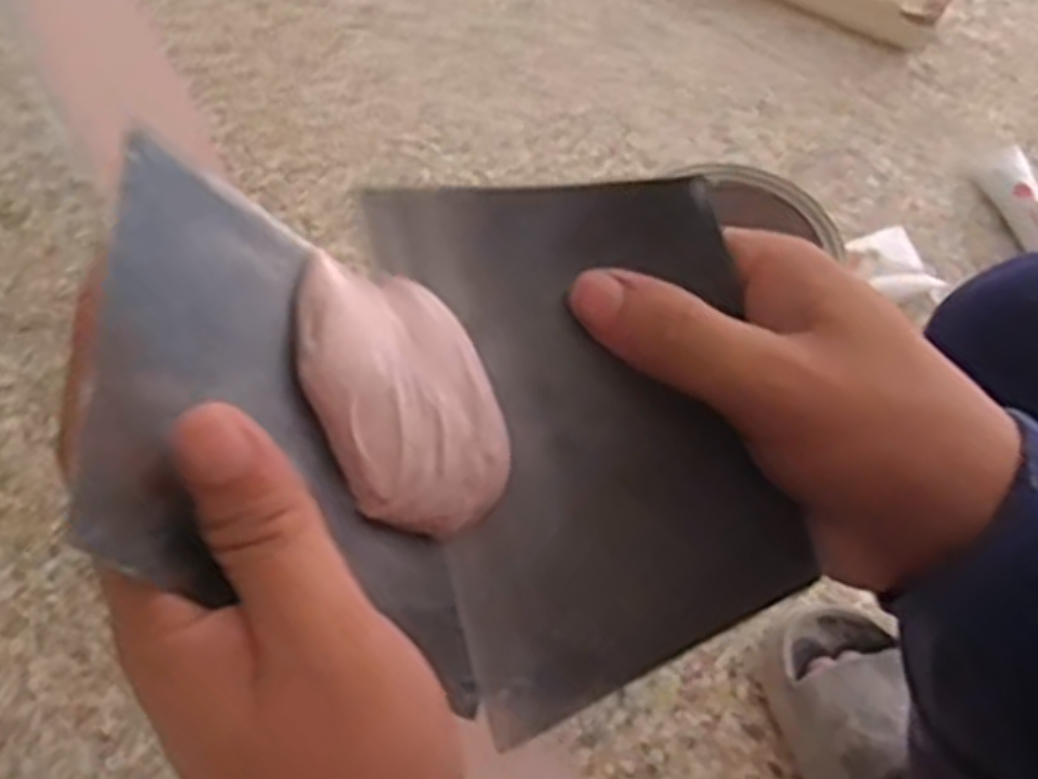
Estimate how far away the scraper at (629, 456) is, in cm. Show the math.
Edges: (503, 187), (503, 751)
Actual size ≈ 15.0 cm
Size in the image = 751 − 187 = 564 px
Focal length ≈ 1130 px
Depth = focal length × actual size ÷ size in the image = 1130 × 15.0 ÷ 564 = 30.1 cm
